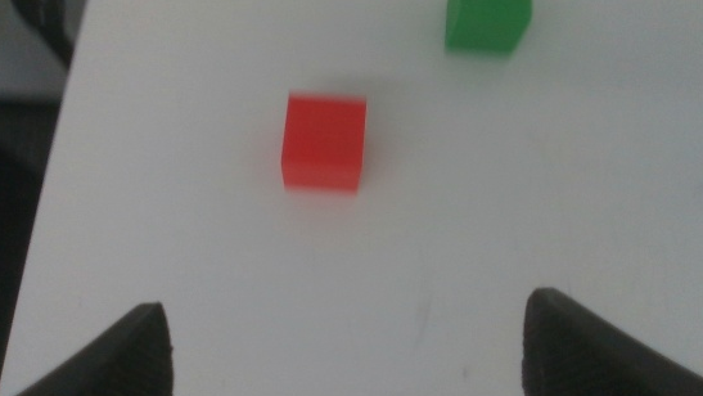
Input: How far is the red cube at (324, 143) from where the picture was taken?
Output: ~13.7 inches.
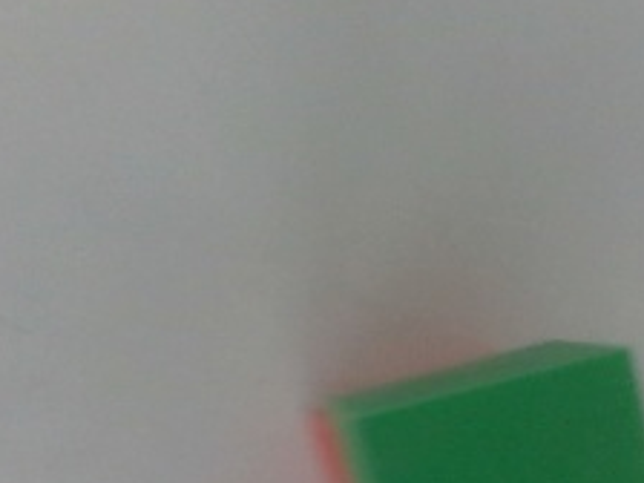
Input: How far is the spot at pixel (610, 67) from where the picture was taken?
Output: ~12.7 inches.
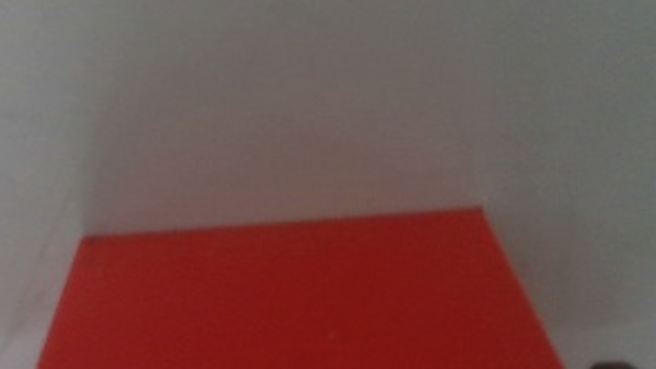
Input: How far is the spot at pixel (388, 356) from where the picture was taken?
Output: ~4.1 inches.
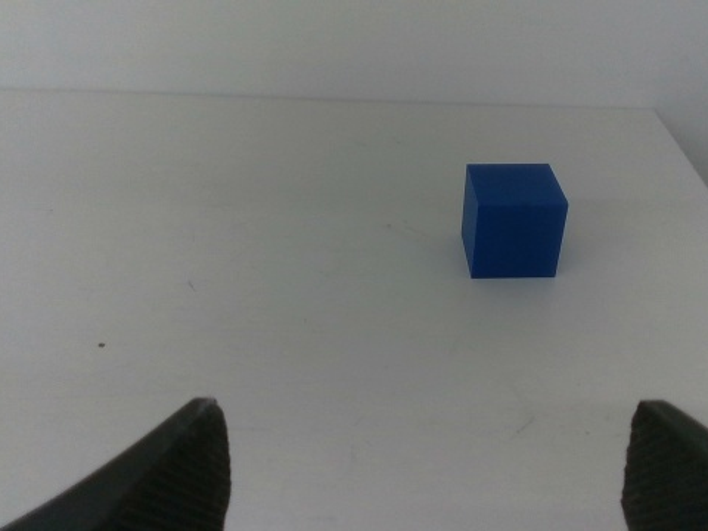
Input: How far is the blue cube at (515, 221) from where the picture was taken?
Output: ~14.7 inches.
